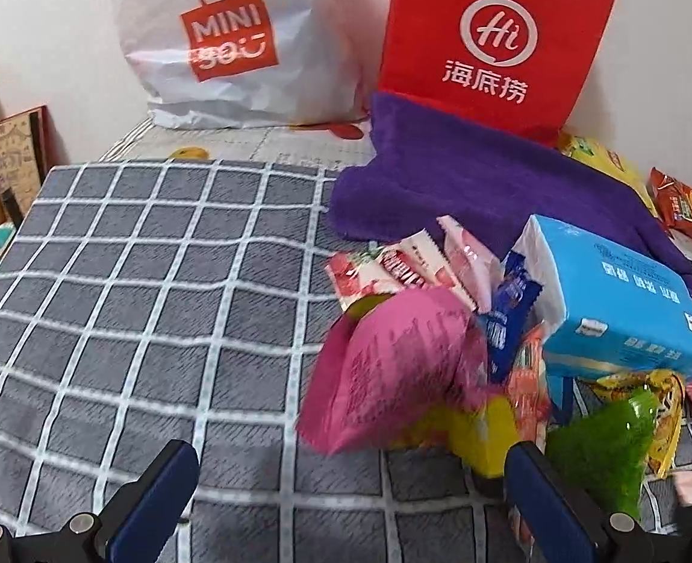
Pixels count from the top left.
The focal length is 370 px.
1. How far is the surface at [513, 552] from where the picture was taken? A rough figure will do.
It's 0.12 metres away.
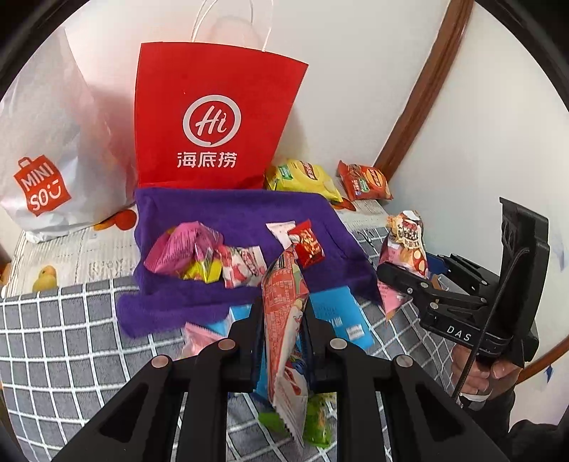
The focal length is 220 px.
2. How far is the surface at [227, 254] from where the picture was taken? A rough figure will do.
It's 0.27 metres away.
